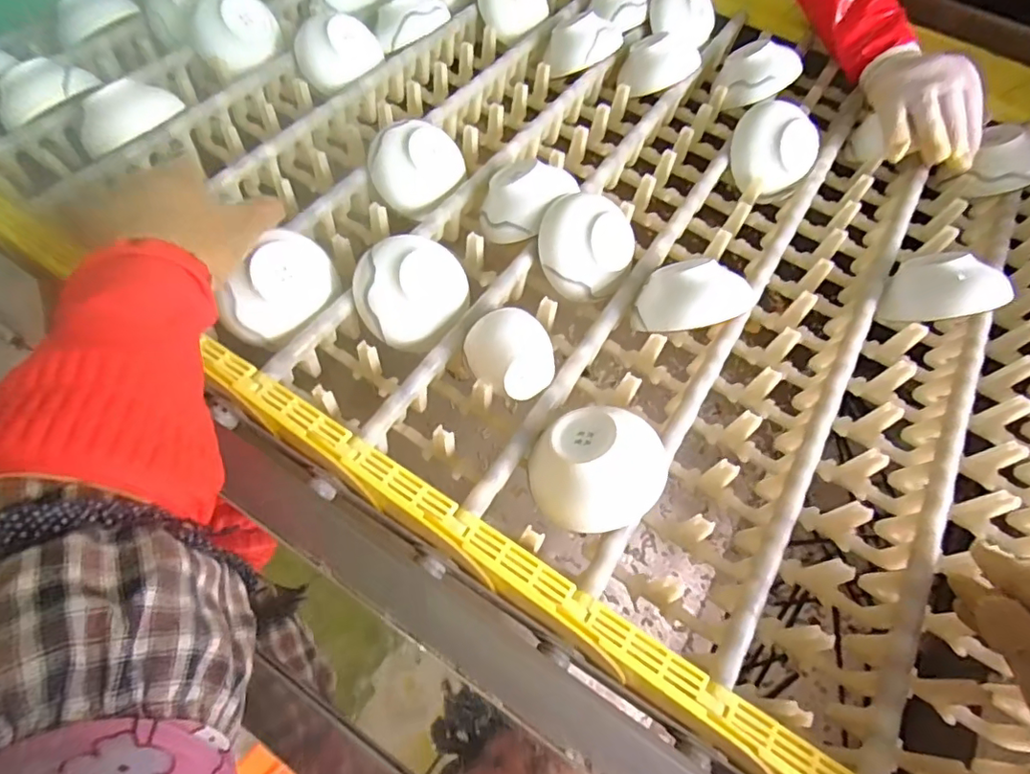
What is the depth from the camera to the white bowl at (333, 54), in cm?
67.5
